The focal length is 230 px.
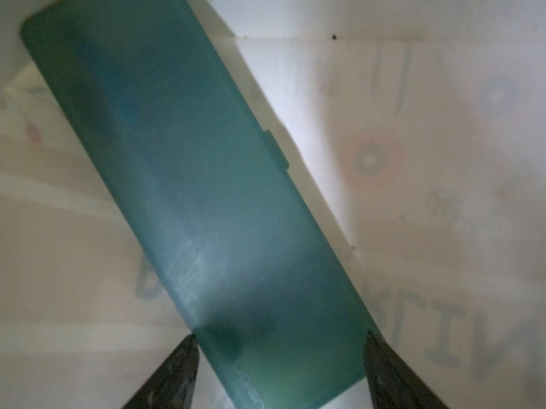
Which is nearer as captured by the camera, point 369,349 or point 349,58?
point 369,349

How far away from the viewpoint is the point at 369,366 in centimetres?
8.4

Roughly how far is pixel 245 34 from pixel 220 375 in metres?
0.153

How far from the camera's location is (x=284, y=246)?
10.2 cm

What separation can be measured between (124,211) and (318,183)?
9.1 cm

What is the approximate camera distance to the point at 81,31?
106 millimetres

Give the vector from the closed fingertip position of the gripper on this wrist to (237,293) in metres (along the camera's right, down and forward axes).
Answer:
(-0.016, -0.017, 0.006)

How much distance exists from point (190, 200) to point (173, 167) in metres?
0.016

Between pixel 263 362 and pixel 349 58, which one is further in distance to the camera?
pixel 349 58

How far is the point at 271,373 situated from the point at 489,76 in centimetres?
16.9

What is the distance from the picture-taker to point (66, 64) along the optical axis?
0.343 feet

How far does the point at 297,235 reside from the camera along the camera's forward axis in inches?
4.06

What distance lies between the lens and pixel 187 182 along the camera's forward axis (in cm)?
10.3

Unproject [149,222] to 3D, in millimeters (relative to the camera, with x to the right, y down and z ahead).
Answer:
(-54, 8, 101)

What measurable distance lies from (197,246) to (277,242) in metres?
0.036

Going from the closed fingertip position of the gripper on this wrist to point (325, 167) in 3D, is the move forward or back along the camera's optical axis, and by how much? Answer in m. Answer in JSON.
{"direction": "forward", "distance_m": 0.023}

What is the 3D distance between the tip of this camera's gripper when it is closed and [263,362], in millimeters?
13

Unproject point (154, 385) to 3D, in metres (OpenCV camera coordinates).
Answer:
(-0.035, 0.050, 0.066)

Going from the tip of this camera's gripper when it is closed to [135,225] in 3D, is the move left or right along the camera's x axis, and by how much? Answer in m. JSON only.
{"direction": "left", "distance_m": 0.061}

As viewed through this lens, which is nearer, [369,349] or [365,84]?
[369,349]

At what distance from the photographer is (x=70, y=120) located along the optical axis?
103 mm

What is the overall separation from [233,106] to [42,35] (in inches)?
3.53

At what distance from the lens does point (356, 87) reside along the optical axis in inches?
4.65

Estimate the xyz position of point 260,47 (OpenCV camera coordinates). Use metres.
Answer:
(-0.006, -0.076, 0.122)

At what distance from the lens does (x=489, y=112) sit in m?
0.115
